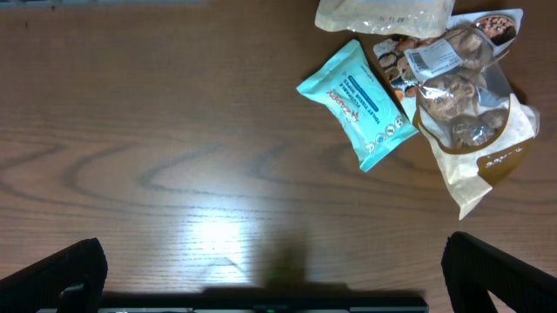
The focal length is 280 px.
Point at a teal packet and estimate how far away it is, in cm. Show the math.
Location: (343, 86)
Edges: (326, 64), (395, 148)
Size in pixels = sqrt((395 - 326)^2 + (148 - 64)^2) = 109 px
Physical size: about 12.3 cm
Distance = focal length * physical size / size in pixels = 280 * 12.3 / 109 = 31.6 cm
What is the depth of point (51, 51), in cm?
33.2
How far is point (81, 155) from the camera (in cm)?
35.0
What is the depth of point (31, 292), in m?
0.06
